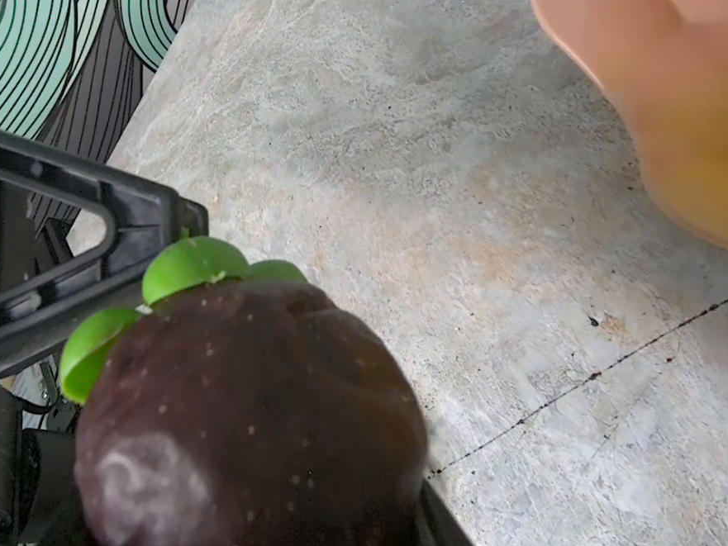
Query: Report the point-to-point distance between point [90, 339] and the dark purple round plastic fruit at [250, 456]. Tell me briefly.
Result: It's about 1.7 inches.
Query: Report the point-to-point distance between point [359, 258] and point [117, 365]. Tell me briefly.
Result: It's about 9.5 inches.
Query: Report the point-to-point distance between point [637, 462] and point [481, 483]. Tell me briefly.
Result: It's about 2.3 inches.
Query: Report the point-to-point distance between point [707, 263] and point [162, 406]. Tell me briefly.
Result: It's about 8.5 inches.
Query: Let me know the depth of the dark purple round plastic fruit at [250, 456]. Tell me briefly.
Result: 2.8 inches or so.
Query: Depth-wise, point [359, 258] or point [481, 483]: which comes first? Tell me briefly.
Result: Point [481, 483] is nearer the lens.
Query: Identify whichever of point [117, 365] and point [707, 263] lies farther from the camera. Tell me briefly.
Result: I think point [707, 263].
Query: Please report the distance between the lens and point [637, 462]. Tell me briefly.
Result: Estimated at 9.0 inches.
